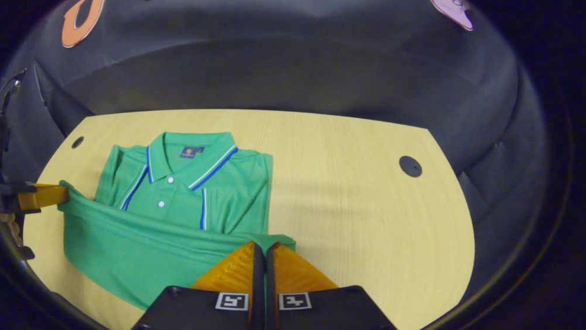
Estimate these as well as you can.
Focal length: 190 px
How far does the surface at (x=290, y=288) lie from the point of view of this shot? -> around 7.9 centimeters
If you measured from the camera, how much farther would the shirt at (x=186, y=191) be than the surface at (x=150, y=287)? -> around 11.0 centimeters
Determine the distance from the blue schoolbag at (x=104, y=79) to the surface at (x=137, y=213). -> not visible
